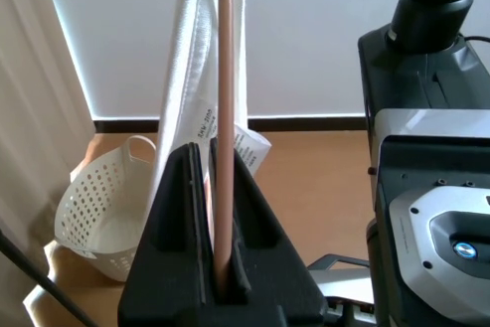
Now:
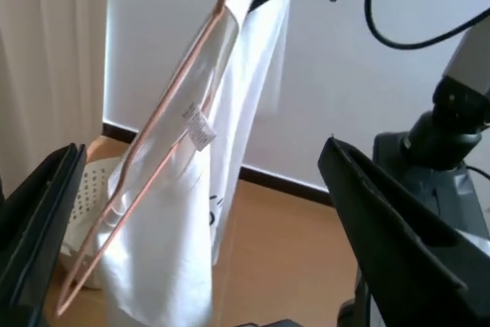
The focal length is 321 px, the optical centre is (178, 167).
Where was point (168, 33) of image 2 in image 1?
[124, 8]
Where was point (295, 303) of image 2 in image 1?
[333, 236]
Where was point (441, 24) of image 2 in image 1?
out of view
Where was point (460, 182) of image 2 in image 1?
[462, 57]
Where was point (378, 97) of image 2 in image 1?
[359, 1]
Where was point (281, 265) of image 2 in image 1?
[310, 204]
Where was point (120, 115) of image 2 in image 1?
[110, 108]
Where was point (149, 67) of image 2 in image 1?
[117, 50]
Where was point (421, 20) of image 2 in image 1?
out of view
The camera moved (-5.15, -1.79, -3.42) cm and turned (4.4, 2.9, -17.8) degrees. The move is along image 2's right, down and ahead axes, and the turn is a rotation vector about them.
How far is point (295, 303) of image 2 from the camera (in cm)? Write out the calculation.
In image 1: (333, 236)
Lens distortion: small
With the camera's turn undone = (333, 236) rotated by (-4.4, -2.9, 17.8) degrees = (285, 302)
Parallax in x = 285 - 295 = -10 px
Pixels from centre = 285 - 178 = 107 px
Depth = (focal length * move right - pixels from centre * move ahead) / parallax = (321 * (-5.15) - 107 * (-3.42)) / (-10) = (-1653.15 - (-365.94)) / (-10) = -1287.21 / (-10) = 128.7 cm
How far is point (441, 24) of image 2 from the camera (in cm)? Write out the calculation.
In image 1: out of view, so can't triangulate
Depth by eye ~ 104.9 cm
